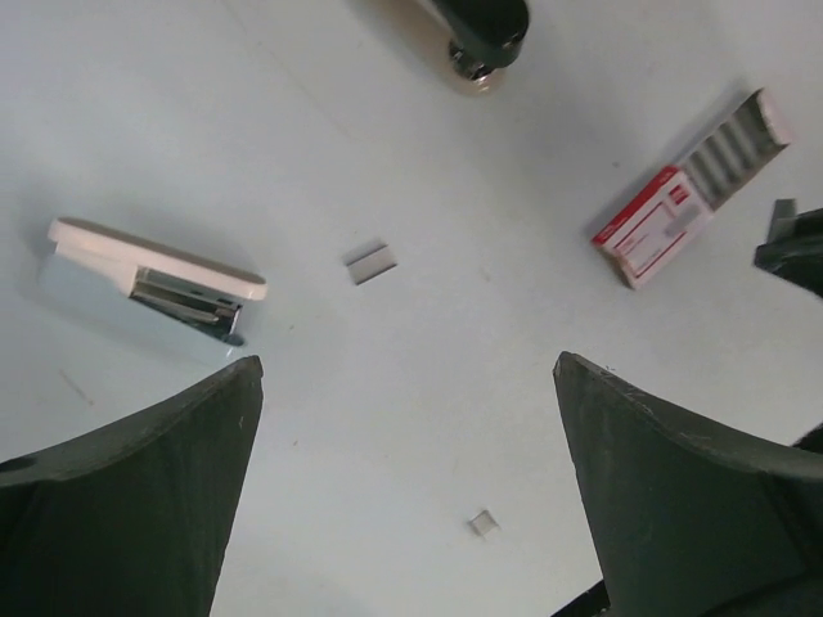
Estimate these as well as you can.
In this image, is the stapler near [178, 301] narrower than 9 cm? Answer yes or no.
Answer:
Yes
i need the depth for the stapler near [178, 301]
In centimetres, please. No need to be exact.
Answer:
26 cm
